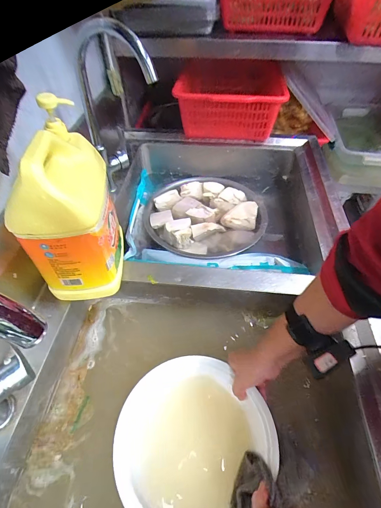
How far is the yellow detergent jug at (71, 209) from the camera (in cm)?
48.4
